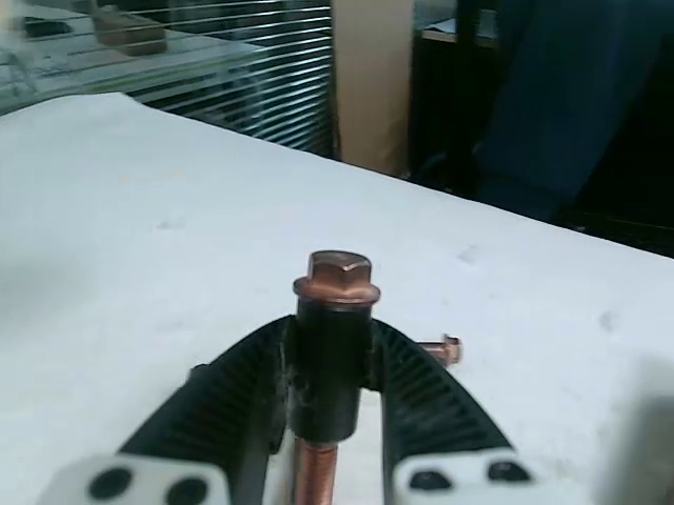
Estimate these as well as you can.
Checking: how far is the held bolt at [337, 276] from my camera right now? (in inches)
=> I'd estimate 4.2 inches.
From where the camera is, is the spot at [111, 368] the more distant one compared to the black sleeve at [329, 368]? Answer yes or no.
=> yes
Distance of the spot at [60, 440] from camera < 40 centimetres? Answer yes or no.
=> yes
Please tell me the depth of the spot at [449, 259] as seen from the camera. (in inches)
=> 13.2 inches.
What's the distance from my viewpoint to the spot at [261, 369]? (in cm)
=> 9.6 centimetres from the camera.
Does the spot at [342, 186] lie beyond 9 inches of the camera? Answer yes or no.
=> yes
